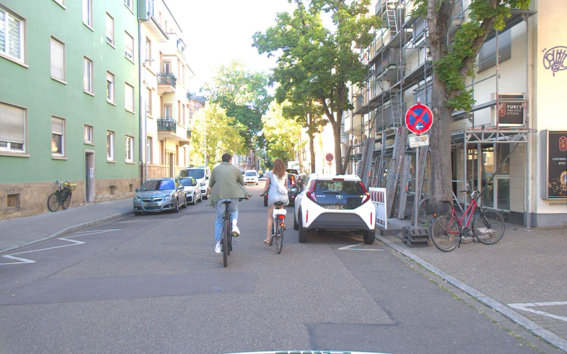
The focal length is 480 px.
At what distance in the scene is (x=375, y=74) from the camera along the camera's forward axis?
83.7ft

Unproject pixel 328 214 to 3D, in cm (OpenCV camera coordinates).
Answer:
(87, 84, 1040)

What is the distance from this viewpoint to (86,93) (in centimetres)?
2185

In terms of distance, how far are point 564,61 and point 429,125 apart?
176 inches

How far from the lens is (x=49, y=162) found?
1816 centimetres

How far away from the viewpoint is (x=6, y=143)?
15.5 metres

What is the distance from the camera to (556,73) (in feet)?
38.5

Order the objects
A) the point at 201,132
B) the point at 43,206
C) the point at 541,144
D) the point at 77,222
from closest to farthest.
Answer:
the point at 541,144
the point at 77,222
the point at 43,206
the point at 201,132

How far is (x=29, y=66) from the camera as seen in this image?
1684 cm

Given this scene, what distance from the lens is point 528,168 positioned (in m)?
11.9

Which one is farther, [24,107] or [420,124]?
[24,107]

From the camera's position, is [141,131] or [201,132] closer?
[141,131]

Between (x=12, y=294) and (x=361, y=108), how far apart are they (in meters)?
28.8

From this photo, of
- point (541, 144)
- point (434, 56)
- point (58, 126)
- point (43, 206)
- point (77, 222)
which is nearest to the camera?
point (434, 56)

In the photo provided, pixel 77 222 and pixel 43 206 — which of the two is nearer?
pixel 77 222

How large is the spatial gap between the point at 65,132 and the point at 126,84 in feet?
29.4

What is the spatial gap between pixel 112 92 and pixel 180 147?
18.9 metres

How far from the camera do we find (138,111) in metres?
30.6

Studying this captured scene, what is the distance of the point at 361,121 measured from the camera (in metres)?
33.1

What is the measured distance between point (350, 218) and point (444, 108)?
123 inches

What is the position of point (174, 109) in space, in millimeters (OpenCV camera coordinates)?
(-9135, -4960, 38209)

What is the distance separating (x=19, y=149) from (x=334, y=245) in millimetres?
11995

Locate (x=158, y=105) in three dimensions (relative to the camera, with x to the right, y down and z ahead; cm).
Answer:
(-986, -500, 3627)
